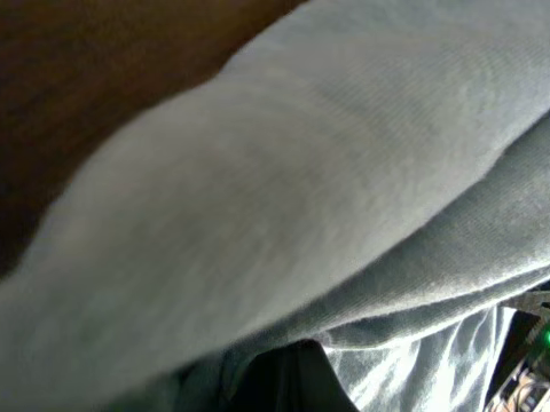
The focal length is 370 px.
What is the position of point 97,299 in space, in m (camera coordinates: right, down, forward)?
(-0.029, 0.015, 0.062)

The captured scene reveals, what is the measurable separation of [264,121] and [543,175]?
0.084 m

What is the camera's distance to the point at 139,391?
2.88 inches

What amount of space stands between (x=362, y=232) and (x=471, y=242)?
1.49 inches

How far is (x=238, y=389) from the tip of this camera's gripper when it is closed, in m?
0.035

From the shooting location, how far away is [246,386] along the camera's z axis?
2.46 inches

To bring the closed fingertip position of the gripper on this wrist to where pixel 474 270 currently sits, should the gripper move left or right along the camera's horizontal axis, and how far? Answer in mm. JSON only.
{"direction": "right", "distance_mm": 52}

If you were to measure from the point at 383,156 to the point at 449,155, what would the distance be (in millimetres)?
20

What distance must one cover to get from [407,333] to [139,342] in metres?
0.083

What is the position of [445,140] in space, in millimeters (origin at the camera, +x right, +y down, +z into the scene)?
(40, -15, 85)

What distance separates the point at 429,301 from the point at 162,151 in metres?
0.082

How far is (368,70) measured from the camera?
0.074 meters

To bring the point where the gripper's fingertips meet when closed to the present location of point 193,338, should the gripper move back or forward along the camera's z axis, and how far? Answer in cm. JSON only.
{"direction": "back", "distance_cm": 2.1}

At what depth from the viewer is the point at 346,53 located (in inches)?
2.86

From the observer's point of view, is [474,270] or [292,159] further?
[474,270]

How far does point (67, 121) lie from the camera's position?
5.3 centimetres

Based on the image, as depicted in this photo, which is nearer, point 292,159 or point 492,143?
point 292,159

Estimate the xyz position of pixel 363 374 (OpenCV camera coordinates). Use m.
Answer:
(0.031, 0.059, 0.128)

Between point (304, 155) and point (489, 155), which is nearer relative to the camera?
point (304, 155)

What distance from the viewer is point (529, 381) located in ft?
1.180

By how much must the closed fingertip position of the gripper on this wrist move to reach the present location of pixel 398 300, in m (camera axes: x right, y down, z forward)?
(0.029, -0.009, 0.003)

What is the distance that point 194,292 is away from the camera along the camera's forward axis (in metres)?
0.070

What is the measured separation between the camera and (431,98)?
0.264ft

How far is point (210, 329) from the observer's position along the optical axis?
75mm

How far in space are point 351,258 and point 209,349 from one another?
3.7cm
